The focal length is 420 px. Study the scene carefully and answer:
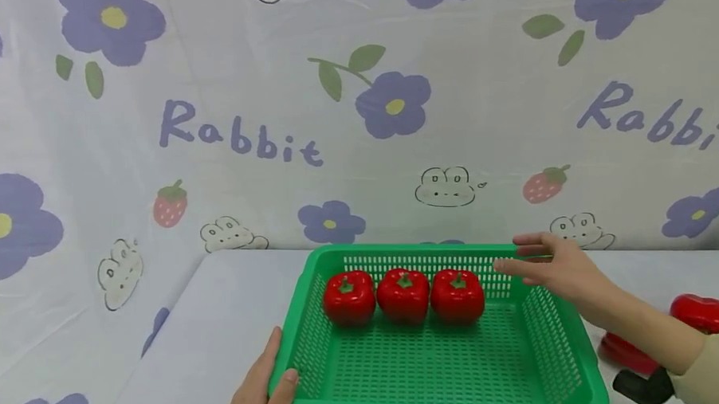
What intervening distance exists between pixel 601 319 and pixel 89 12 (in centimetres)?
68.4

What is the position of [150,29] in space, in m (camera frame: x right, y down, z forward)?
(-0.270, -0.248, 0.548)

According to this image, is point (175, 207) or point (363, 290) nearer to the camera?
point (363, 290)

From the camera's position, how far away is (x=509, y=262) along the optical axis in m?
0.45

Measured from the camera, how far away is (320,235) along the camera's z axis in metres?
0.77

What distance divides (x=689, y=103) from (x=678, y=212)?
0.739 ft

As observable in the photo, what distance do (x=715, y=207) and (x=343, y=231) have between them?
638 mm

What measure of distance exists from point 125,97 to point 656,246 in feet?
2.97

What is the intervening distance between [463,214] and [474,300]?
185 millimetres

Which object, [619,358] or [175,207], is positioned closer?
[619,358]

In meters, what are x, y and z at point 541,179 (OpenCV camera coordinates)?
(0.285, -0.039, 0.633)

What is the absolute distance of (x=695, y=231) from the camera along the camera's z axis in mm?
701

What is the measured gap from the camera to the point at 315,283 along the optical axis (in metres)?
0.59

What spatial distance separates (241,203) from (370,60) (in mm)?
375

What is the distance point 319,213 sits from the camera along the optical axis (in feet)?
2.40

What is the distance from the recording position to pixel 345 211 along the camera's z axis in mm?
711

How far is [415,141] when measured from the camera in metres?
0.61

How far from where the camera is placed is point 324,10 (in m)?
0.51

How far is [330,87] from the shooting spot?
1.861 ft

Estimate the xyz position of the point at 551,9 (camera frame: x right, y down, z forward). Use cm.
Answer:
(22.7, -25.2, 47.2)
